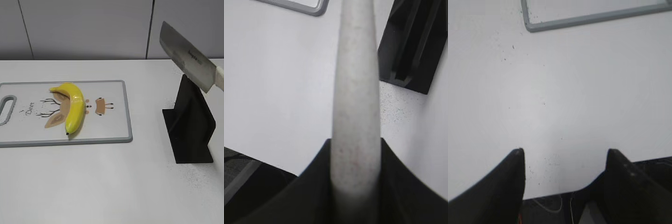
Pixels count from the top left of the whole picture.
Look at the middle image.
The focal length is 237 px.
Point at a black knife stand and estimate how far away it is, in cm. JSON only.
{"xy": [415, 43], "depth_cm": 18.7}
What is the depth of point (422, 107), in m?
0.308
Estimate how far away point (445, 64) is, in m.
0.304
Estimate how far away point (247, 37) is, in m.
0.343
